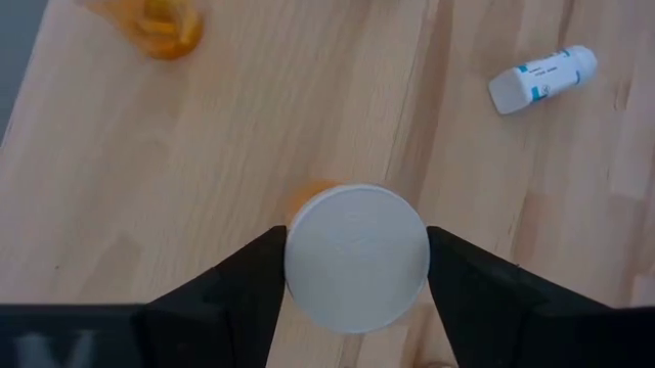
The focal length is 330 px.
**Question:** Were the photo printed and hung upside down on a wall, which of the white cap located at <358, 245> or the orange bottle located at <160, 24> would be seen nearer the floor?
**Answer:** the orange bottle

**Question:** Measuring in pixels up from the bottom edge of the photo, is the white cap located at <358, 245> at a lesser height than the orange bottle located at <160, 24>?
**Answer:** yes

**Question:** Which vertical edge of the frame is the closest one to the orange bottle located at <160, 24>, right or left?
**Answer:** left

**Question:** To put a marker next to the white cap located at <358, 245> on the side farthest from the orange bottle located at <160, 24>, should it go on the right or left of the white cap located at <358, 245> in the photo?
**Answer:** right

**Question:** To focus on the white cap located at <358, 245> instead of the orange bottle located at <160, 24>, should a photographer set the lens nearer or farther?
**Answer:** nearer

